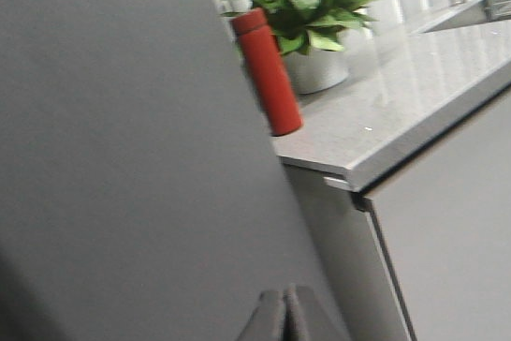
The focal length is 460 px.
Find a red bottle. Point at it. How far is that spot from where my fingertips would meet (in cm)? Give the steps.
Where the fingertips would meet: at (289, 316), depth ≈ 11.7 cm
Red bottle: at (270, 71), depth ≈ 86.0 cm
Forward = object depth - fingertip depth = 86.0 - 11.7 = 74.3 cm
Right of the fingertips ≈ -3.1 cm
Down from the fingertips ≈ -25.7 cm
Total distance = √(forward² + right² + down²) = √(74.3² + (-3.1)² + (-25.7)²) = 78.7 cm
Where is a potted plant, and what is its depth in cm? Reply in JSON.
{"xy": [308, 14], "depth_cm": 96.0}
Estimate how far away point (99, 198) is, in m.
0.402
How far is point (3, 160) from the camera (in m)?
0.346
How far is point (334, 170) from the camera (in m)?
0.705
